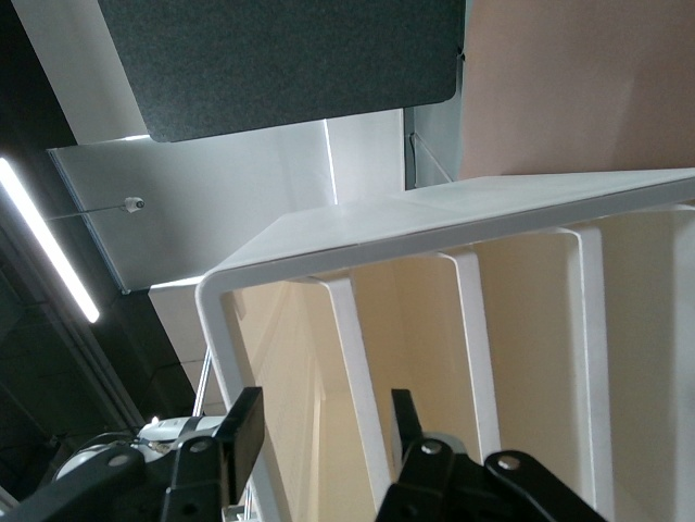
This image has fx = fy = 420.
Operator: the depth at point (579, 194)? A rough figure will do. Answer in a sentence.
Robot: I'd say 0.21 metres.
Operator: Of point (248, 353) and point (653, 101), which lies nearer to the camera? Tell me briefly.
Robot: Closer: point (248, 353)
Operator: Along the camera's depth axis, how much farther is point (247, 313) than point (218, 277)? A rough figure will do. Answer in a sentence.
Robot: It's 0.04 metres deeper.
